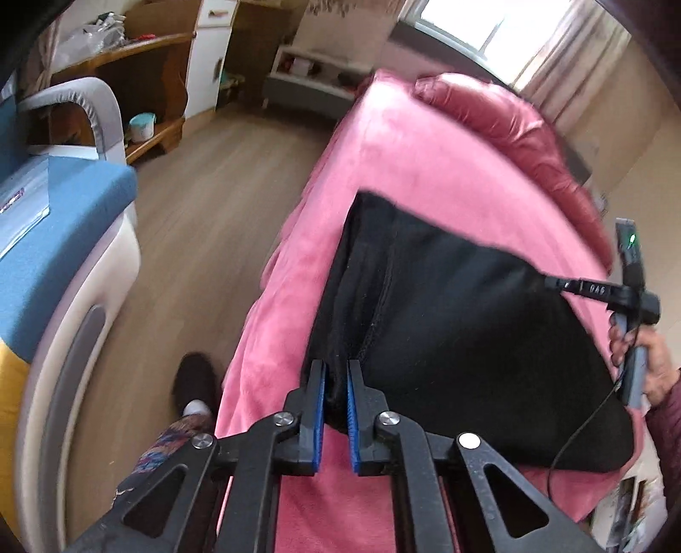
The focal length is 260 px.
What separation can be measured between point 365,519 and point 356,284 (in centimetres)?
14.4

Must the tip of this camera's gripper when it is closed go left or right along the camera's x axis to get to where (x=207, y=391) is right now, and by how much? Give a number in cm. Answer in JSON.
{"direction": "left", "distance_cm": 26.1}

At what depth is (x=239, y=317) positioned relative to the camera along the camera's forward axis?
642 millimetres

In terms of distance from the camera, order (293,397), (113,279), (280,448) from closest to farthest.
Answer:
(280,448) → (293,397) → (113,279)

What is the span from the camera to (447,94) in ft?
2.350

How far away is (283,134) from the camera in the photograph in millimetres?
1187

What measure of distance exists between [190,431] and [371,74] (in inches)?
65.06

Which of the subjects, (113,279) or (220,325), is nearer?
(113,279)

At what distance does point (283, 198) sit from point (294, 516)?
0.971 m

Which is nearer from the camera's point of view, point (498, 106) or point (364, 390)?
point (364, 390)

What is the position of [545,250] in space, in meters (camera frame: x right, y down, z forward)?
(0.443, -0.098, 0.410)

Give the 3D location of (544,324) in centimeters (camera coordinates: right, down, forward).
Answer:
(21.6, 2.8, 20.5)

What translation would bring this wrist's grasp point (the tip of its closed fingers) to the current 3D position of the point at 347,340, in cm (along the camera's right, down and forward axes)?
(0.7, -1.1, 0.7)

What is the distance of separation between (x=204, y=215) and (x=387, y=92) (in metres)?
0.760

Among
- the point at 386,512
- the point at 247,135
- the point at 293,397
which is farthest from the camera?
the point at 247,135

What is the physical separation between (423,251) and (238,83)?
5.923ft

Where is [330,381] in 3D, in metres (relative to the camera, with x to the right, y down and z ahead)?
(-0.002, 0.041, 0.124)

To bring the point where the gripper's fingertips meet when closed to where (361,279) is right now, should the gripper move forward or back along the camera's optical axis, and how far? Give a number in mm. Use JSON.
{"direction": "forward", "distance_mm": 31}

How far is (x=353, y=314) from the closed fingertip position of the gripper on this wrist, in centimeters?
3.3

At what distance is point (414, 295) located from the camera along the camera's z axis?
16.7 centimetres

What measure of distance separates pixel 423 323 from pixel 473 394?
2.49 inches

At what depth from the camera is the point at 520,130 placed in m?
0.750

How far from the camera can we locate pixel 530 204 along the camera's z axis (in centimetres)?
56.5

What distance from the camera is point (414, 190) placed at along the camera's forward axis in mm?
306

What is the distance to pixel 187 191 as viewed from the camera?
79.1cm

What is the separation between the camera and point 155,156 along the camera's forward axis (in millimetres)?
823

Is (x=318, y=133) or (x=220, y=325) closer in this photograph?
(x=220, y=325)
